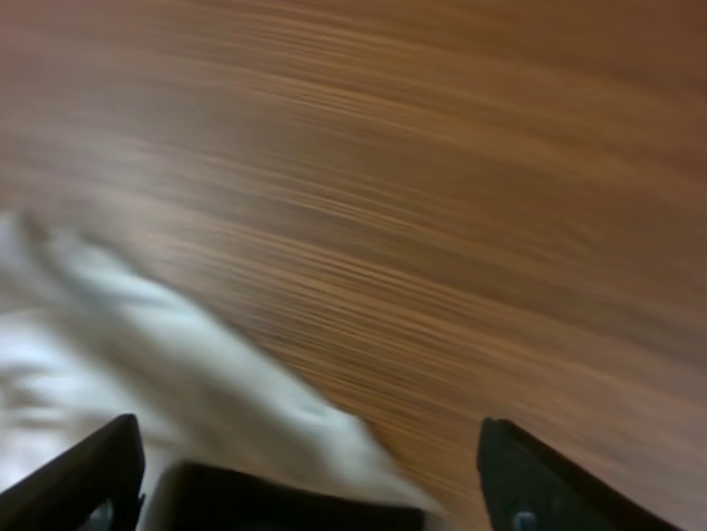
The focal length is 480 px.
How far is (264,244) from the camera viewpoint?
18.8cm

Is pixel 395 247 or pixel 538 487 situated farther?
pixel 395 247

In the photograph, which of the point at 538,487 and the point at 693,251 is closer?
the point at 538,487

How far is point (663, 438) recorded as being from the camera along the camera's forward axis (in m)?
0.17

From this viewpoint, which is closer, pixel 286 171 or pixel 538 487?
pixel 538 487

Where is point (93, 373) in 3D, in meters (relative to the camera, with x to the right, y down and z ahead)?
(-0.107, 0.044, 0.189)

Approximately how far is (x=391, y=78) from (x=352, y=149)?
33mm

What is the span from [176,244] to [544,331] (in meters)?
0.14

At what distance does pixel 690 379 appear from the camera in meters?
0.17

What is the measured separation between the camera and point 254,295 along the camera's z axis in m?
0.19

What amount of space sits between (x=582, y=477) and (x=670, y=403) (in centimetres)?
12.5

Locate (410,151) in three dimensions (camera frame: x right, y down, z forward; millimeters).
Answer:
(22, -44, 187)

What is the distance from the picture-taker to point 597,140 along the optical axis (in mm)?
182

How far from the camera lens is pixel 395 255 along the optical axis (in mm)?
183

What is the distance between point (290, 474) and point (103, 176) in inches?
5.72

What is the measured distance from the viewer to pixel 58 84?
206 mm

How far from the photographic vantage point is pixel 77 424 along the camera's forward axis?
0.19m

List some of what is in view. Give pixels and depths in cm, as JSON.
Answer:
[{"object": "shirt", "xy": [30, 368], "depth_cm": 19.1}]
